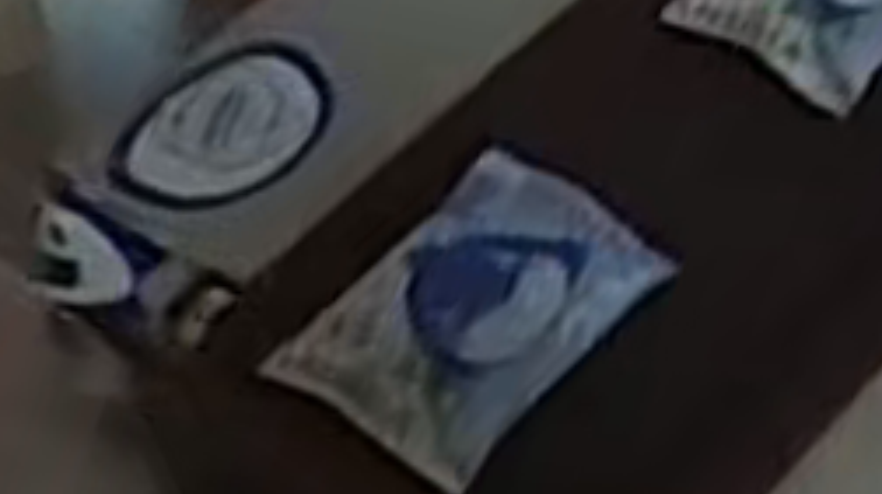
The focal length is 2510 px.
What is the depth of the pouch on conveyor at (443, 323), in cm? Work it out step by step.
Endpoints: (590, 191), (359, 430)
Physical size: about 12.4 cm
Size in pixels = sqrt((590 - 359)^2 + (430 - 191)^2) = 332 px
Distance from the camera = focal length * physical size / size in pixels = 2510 * 12.4 / 332 = 93.7 cm
